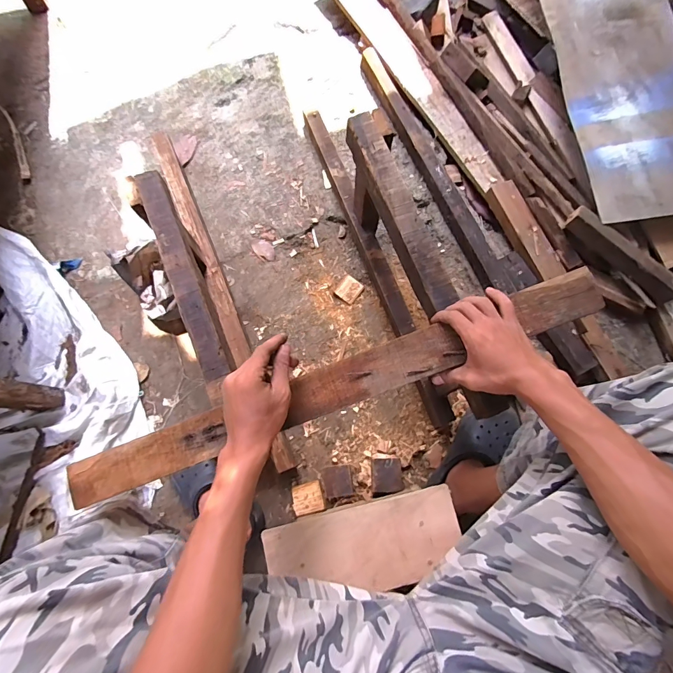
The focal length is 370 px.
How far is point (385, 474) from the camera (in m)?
0.759
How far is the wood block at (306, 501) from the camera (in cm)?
77.4
